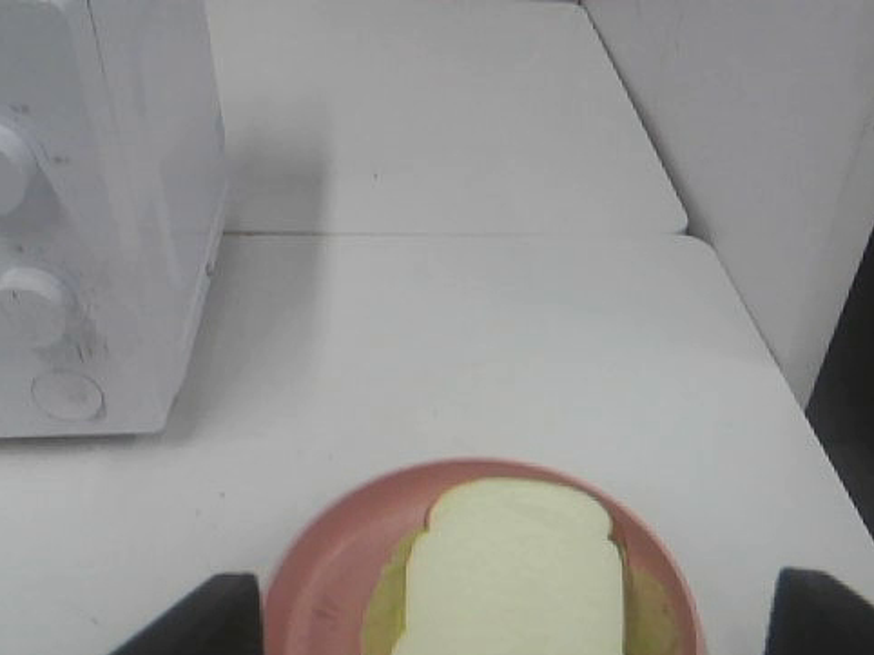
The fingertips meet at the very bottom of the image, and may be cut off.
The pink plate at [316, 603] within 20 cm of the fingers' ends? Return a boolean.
False
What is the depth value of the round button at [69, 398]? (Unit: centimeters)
49.5 cm
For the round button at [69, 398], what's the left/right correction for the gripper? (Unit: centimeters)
23.3 cm to the left
